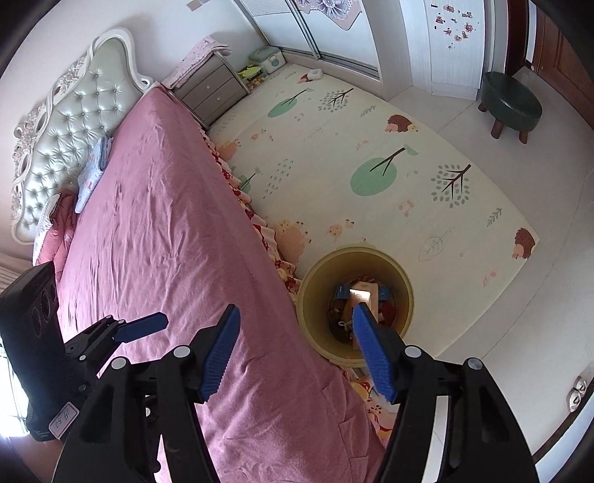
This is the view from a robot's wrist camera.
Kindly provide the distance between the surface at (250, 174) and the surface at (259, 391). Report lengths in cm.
103.3
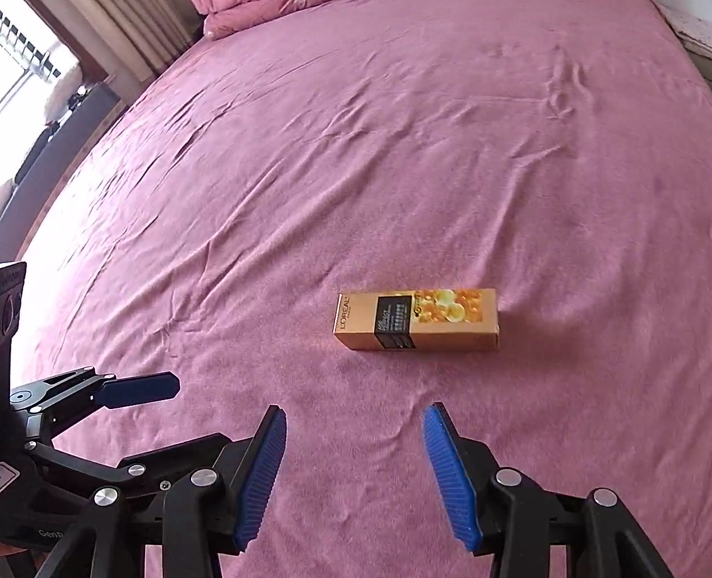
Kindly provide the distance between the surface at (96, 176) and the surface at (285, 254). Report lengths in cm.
96.0
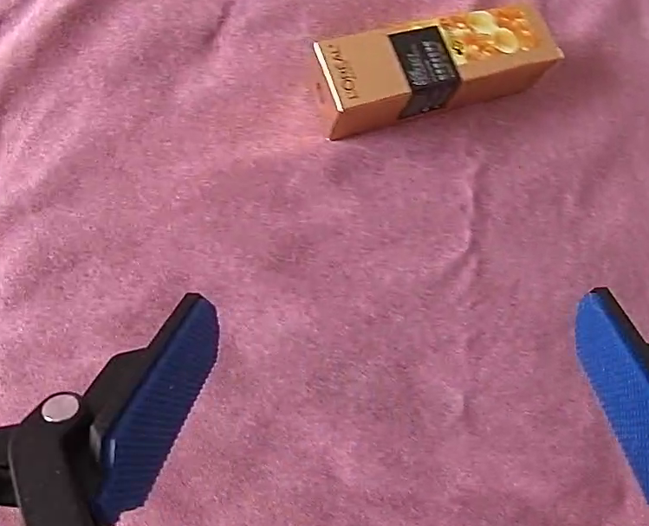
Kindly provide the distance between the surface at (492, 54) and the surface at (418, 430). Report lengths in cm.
18.5
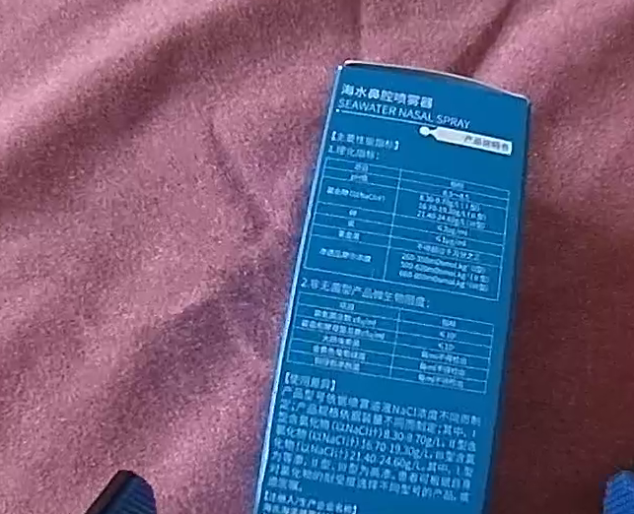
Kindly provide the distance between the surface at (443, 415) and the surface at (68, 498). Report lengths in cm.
9.9
